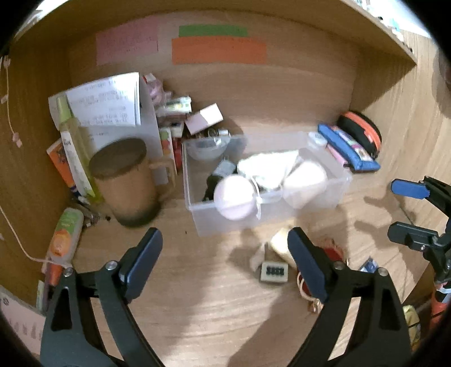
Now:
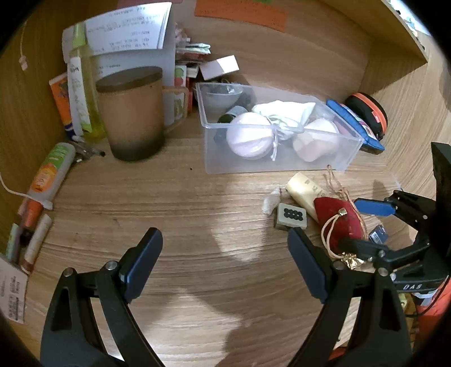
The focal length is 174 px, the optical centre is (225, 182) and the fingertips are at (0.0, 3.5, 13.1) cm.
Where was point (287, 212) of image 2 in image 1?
[269, 270]
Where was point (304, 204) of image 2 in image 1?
[286, 258]
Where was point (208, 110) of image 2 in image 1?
[198, 164]
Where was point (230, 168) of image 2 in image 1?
[220, 229]
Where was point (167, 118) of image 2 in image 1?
[160, 182]
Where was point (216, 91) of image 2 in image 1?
[204, 144]
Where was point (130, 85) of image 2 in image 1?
[118, 173]
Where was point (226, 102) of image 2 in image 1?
[214, 155]
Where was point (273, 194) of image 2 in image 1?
[258, 252]
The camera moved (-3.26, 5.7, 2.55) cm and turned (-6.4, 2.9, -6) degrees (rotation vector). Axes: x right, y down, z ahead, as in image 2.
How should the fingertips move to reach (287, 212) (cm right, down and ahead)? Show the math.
Match in image 1: (269, 270)
Lens distortion: significant, but it mostly cancels in the depth
With the camera's turn undone = (269, 270) rotated by (6.4, -2.9, 6) degrees = (250, 249)
Shift in x = 250 - 287 = -37 px
Pixels from centre = 250 - 225 = 25 px
Depth = (focal length * move right - pixels from centre * move ahead) / shift = (174 * (-3.26) - 25 * 2.55) / (-37) = (-567.24 - 63.75) / (-37) = -630.99 / (-37) = 17.1 cm
Right of the camera ~ 6.4 cm
Down from the camera ~ 3.1 cm
Offset = (right, down, depth) - fingertips = (6.4, 3.1, 17.1) - (0.0, 3.5, 13.1) = (6.4, -0.4, 4.0) cm
Would closing now pinch that exact spot? no
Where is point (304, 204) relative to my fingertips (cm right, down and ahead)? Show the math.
Match in image 1: (286, 258)
Lens distortion: significant, but it mostly cancels in the depth
With the camera's turn undone = (286, 258) rotated by (6.4, -2.9, 6) degrees = (267, 240)
Shift in x = 267 - 304 = -37 px
Pixels from centre = 267 - 225 = 42 px
Depth = (focal length * move right - pixels from centre * move ahead) / shift = (174 * (-3.26) - 42 * 2.55) / (-37) = (-567.24 - 107.1) / (-37) = -674.34 / (-37) = 18.2 cm
Right of the camera ~ 9.0 cm
Down from the camera ~ 2.4 cm
Offset = (right, down, depth) - fingertips = (9.0, 2.4, 18.2) - (0.0, 3.5, 13.1) = (9.0, -1.1, 5.1) cm
Would closing now pinch that exact spot? no
